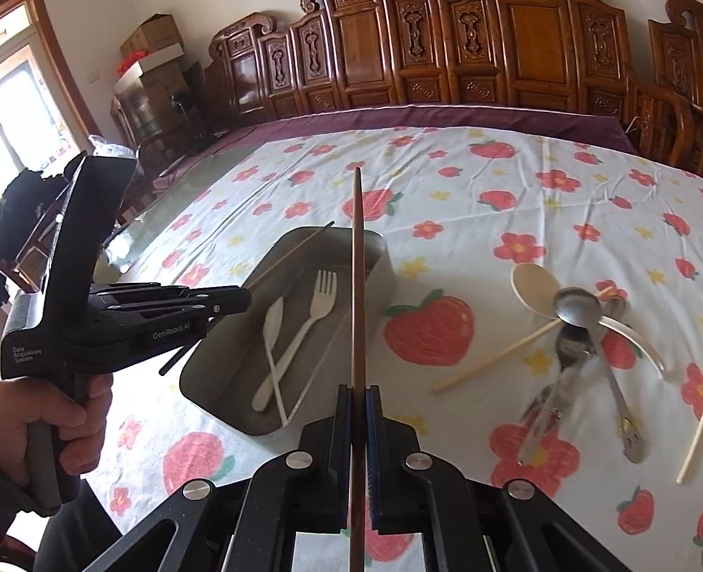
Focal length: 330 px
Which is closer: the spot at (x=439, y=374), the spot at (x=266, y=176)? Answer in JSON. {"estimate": "spot at (x=439, y=374)"}
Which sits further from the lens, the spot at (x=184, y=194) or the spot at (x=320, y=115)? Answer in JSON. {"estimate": "spot at (x=320, y=115)"}
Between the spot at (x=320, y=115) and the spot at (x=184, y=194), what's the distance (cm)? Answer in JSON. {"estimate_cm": 80.8}
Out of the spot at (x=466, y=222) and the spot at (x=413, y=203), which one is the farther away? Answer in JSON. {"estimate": "spot at (x=413, y=203)"}
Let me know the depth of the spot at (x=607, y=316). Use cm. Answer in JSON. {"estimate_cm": 22.9}
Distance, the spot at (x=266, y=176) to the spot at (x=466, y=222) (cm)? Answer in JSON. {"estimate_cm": 43.6}
